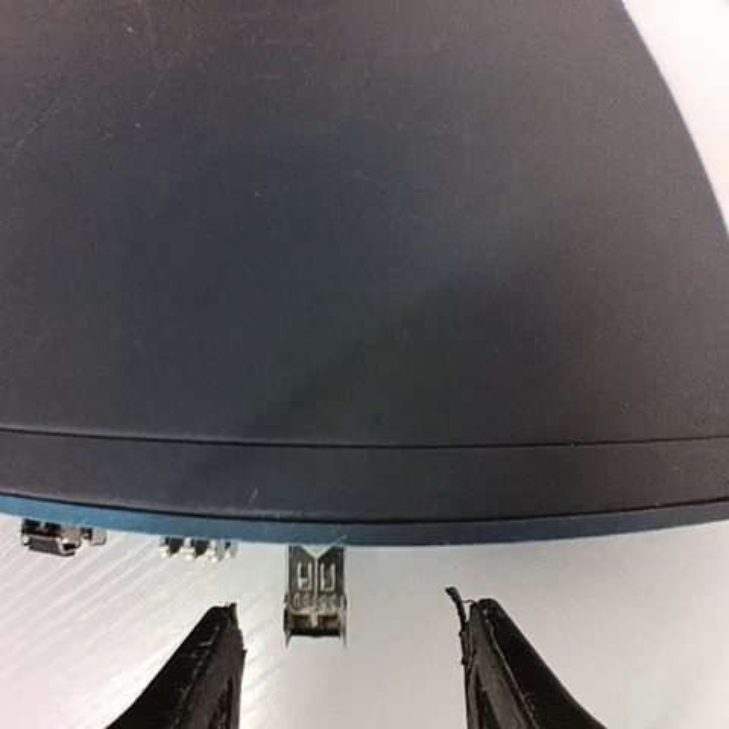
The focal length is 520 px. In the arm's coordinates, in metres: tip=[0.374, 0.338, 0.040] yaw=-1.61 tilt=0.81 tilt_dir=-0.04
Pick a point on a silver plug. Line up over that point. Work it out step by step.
Silver plug: at (315, 590)
Going straight down, the gripper lands at: (350, 622)
Error right in the image ≈ -0.008 m
Error up in the image ≈ 0.007 m
Image right, in the arm's axes = (cos(yaw), sin(yaw)) = (cos(-1.61), sin(-1.61)) = (-0.039, -0.999)
Image up, in the arm's axes = (-sin(yaw), cos(yaw)) = (0.999, -0.039)
Move = error right × image right + error up × image up = -0.008 × (-0.039, -0.999) + 0.007 × (0.999, -0.039) = (0.007, 0.008) m
New position = tip + move = (0.374, 0.338) + (0.007, 0.008) = (0.381, 0.346) m
Distance to move = √(0.007² + 0.008²) = 0.011 m
Lined up before the move (within 0.02 m)? 0.011 < 0.02, so yes
